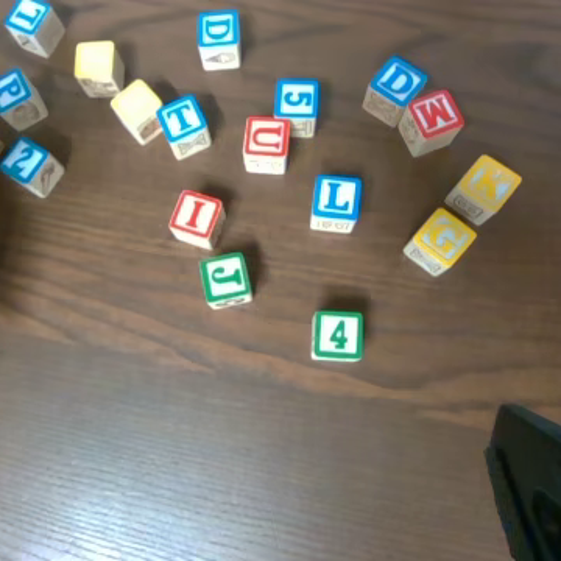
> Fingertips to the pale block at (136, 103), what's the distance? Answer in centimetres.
About 32.8 centimeters.
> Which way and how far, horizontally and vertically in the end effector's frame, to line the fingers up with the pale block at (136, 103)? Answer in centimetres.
Left: 6.1 centimeters, up: 3.4 centimeters.
